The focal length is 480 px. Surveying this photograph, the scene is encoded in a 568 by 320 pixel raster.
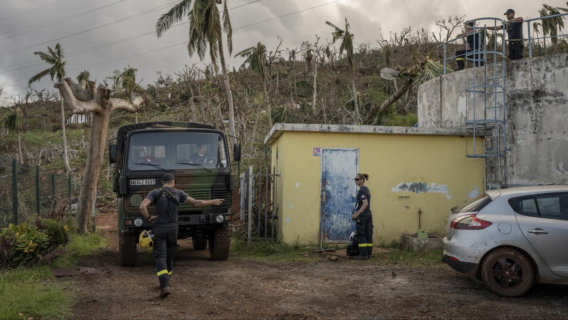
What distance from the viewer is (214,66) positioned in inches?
813

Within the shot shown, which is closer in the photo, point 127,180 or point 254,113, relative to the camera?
point 127,180

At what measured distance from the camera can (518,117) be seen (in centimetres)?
1080

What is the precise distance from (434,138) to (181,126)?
5924mm

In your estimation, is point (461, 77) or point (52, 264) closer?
point (52, 264)

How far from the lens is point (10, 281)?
7062mm

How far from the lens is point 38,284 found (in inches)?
277

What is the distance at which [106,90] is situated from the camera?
1266 centimetres

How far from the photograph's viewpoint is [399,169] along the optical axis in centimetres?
1136

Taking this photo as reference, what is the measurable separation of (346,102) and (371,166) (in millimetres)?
24538

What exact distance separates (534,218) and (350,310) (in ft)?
9.11

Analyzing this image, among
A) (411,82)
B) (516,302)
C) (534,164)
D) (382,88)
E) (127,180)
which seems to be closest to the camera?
(516,302)

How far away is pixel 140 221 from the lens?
860cm

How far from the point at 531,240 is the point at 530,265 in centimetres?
34

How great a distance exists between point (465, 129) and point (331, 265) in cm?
490

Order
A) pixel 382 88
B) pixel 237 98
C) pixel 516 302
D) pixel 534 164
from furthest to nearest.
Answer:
1. pixel 382 88
2. pixel 237 98
3. pixel 534 164
4. pixel 516 302

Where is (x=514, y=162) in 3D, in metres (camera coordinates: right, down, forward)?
(5.24, 0.06, 10.92)

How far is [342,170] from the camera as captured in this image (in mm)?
11102

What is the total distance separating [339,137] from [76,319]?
7163 millimetres

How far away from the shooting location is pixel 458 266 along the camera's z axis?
671 cm

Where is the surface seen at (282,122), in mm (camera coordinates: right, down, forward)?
(-115, -2192, 27844)

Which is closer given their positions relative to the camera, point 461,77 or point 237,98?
point 461,77

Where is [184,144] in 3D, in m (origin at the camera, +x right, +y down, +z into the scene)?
(-1.89, -0.30, 9.19)
